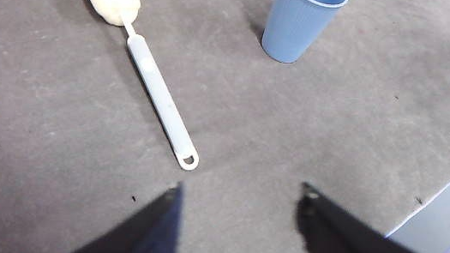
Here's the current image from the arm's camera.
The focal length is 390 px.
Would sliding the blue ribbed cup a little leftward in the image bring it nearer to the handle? yes
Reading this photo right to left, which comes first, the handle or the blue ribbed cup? the blue ribbed cup
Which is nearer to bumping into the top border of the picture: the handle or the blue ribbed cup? the blue ribbed cup
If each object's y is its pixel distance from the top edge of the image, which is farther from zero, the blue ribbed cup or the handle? the handle
